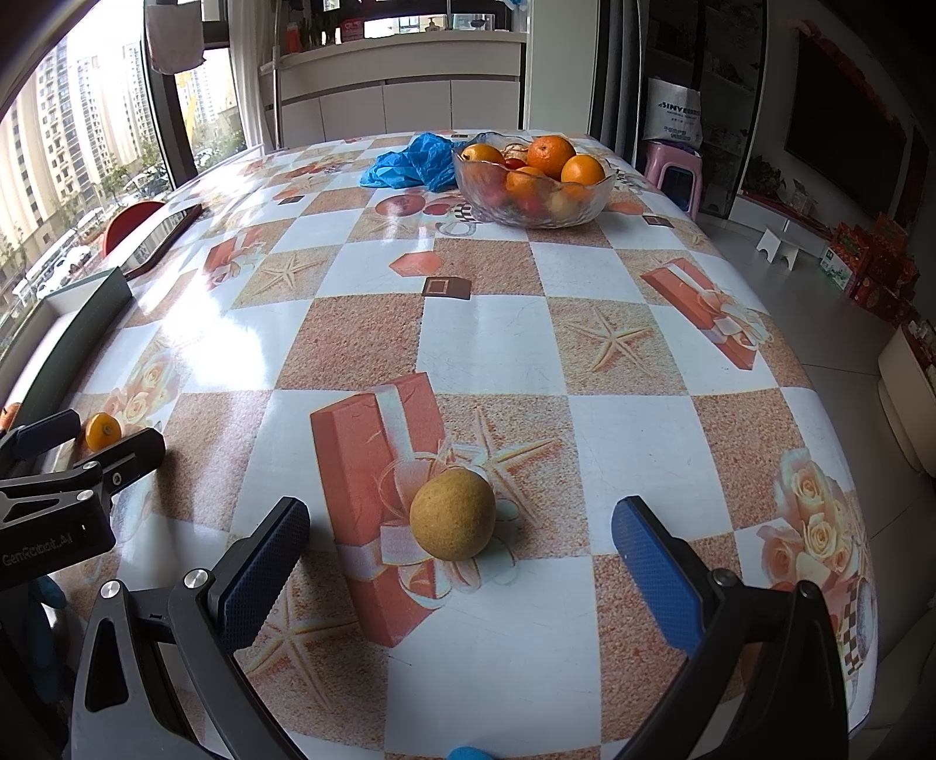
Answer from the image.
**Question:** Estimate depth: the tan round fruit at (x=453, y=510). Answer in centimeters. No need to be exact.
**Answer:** 9 cm

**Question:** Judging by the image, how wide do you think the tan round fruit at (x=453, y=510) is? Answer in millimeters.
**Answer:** 24 mm

